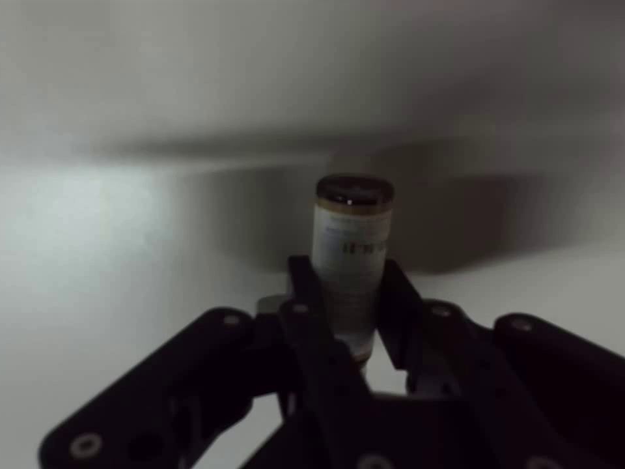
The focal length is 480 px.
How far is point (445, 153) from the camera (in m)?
0.170
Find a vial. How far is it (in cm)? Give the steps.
Location: (355, 196)
Edges: (312, 265), (382, 273)
Apparent span = √((382 - 312)² + (273 - 265)²) = 70 px
Real span ≈ 2.2 cm
Depth = focal length · real span / apparent span = 480 · 2.2 / 70 = 15.1 cm
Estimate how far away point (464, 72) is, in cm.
16.0
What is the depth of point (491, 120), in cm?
16.7
